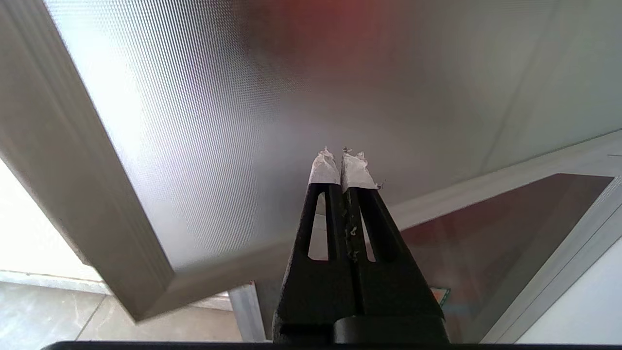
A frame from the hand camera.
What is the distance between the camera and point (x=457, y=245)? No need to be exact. Point (x=457, y=245) sits about 543 millimeters away.
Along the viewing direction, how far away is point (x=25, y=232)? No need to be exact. Depth: 1050 millimeters.
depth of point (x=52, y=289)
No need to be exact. It's about 1252 millimeters away.
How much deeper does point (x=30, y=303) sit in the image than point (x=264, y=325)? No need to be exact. Point (x=30, y=303) is 380 millimeters farther back.
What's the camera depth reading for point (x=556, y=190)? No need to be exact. The depth is 444 millimeters.
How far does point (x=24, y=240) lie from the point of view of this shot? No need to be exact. Point (x=24, y=240) sits about 1086 millimeters away.
